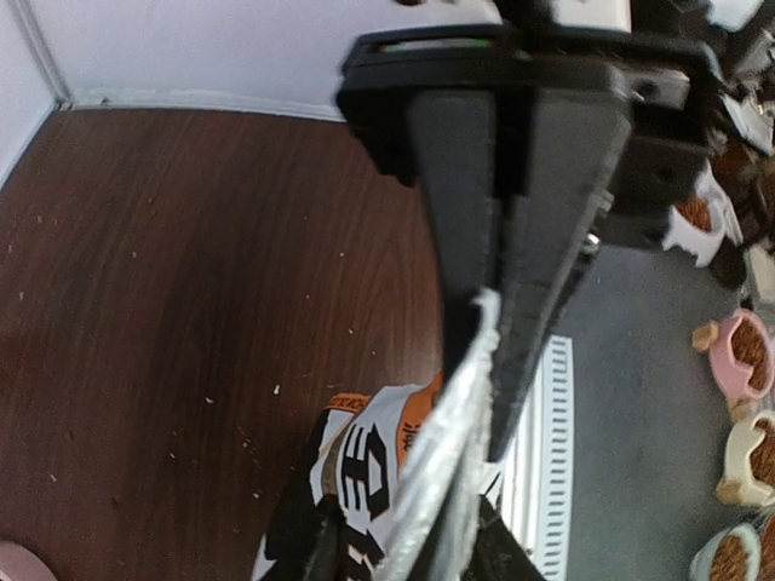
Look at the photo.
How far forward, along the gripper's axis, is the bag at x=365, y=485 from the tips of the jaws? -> About 48 mm.
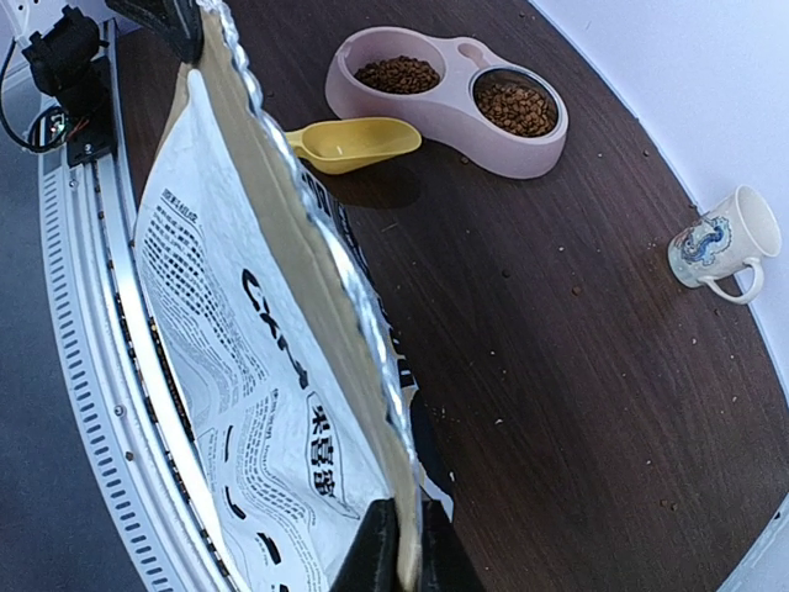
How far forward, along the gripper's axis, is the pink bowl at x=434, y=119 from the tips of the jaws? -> About 420 mm.
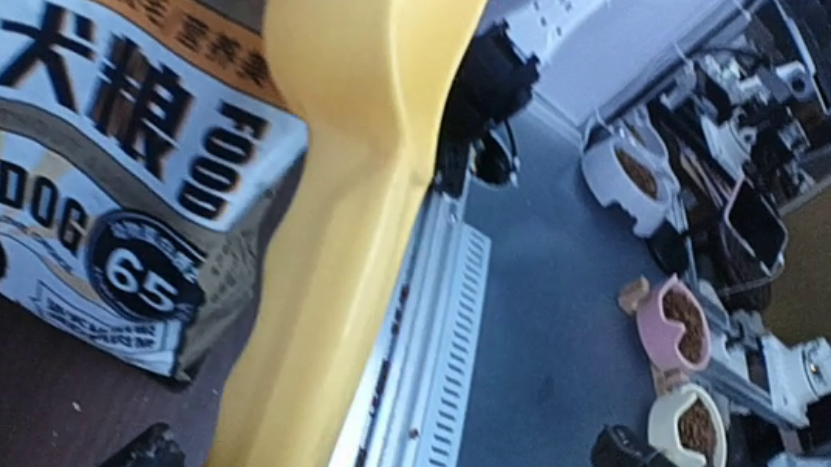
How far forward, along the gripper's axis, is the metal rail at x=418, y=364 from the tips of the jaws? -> About 266 mm.
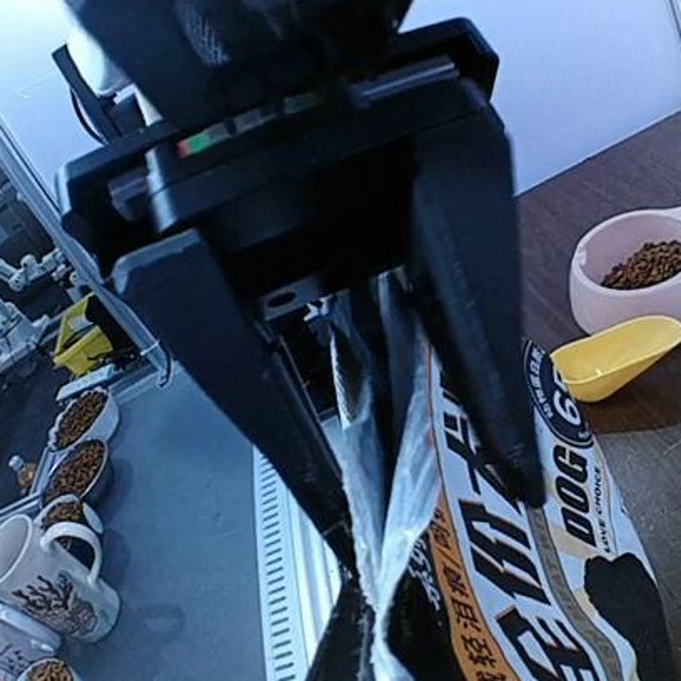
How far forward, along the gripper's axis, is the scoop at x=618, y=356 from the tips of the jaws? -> About 321 mm.
